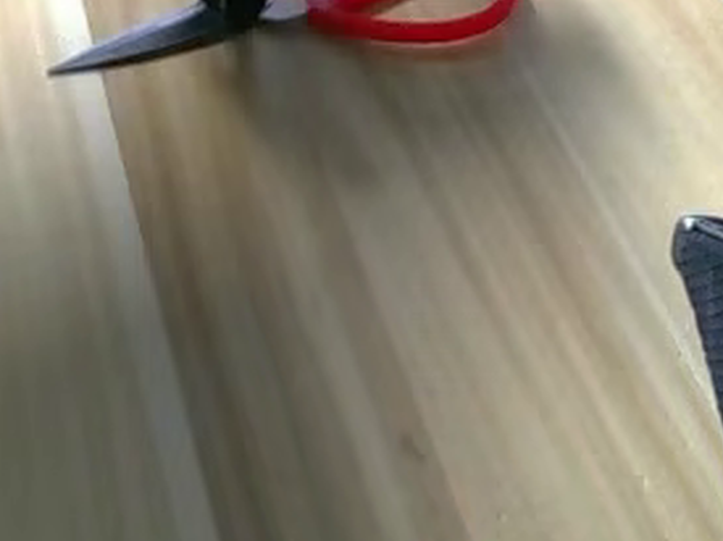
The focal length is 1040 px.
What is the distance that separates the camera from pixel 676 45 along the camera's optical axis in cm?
36.9

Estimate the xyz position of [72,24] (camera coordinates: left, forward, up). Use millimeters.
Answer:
(90, 312, 77)

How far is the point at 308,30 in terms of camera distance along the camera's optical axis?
333 millimetres

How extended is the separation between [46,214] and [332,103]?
0.314 ft

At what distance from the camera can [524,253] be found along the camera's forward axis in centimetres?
30.1

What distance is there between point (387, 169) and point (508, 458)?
0.092 metres

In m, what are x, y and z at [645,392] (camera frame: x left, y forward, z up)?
(-0.073, 0.283, -0.031)

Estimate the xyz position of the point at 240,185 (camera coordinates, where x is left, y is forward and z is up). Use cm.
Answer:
(3.4, 29.1, 2.5)

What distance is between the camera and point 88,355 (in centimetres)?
25.1

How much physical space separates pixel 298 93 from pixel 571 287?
99 mm

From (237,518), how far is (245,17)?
0.153m

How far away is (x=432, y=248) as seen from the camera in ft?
0.967

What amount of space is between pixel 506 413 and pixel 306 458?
0.054 meters

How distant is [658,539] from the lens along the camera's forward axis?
0.855 feet

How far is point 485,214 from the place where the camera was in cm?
30.6

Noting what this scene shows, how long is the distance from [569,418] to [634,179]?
9.0cm

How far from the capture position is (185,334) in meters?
0.261

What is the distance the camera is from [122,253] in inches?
10.61
